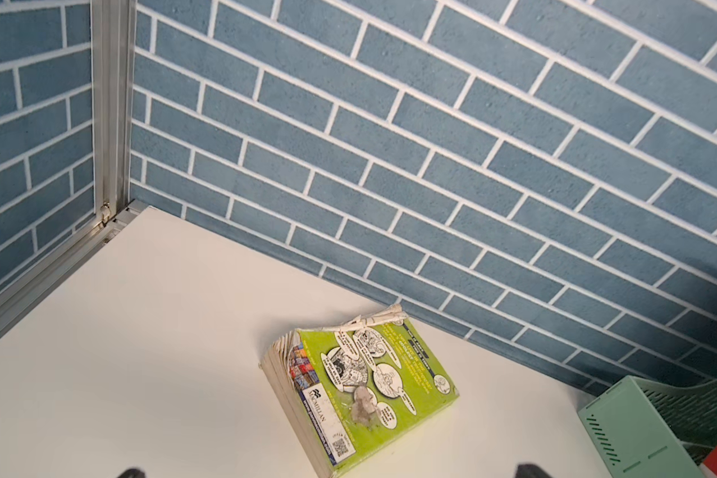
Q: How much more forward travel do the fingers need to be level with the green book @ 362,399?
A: Roughly 8.1 in ahead of the tips.
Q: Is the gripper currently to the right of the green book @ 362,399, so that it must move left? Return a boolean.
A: false
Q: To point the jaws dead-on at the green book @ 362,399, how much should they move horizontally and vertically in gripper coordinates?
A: The gripper should go 1.2 in right and 7.5 in down.
